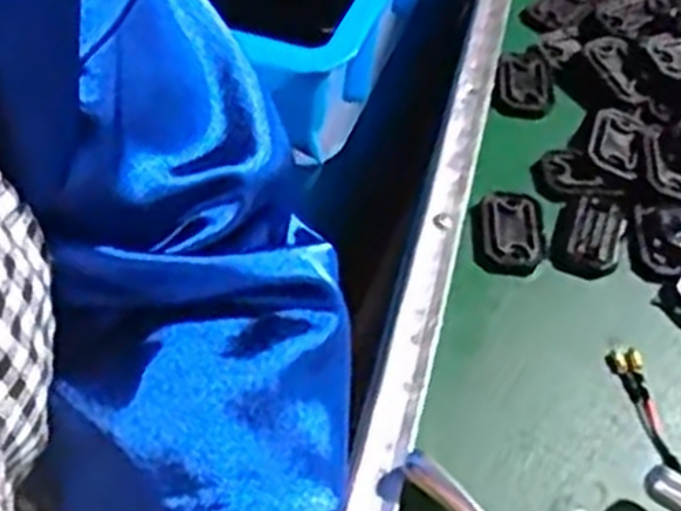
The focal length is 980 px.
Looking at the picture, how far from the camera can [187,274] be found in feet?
0.88

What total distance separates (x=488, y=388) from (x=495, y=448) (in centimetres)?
2.6

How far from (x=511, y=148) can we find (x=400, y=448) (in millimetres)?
171

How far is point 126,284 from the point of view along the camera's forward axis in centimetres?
26.4

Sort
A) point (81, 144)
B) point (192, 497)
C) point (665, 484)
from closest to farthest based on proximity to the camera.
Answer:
point (81, 144), point (192, 497), point (665, 484)

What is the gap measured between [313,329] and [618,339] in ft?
0.56

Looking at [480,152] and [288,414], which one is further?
[480,152]

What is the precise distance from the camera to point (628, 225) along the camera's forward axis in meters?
0.43

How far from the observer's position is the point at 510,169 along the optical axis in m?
0.45

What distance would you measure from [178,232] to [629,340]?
0.21 metres

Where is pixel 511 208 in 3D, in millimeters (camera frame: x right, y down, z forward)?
(76, -21, 434)

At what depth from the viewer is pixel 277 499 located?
259 millimetres

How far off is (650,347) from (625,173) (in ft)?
0.28

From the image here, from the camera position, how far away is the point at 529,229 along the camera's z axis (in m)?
0.43

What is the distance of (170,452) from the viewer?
26.0cm

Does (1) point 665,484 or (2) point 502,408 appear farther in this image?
(2) point 502,408

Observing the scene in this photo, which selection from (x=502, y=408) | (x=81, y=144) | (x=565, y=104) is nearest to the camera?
(x=81, y=144)

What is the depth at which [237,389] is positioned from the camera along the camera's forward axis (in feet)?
0.87

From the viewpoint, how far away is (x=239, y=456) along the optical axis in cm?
25.9

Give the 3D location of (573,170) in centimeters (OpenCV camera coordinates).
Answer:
(10.7, -3.9, 45.0)

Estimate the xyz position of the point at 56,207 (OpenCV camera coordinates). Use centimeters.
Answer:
(-7.2, -1.2, 24.5)

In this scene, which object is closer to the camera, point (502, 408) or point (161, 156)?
point (161, 156)

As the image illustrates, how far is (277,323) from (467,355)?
0.429ft
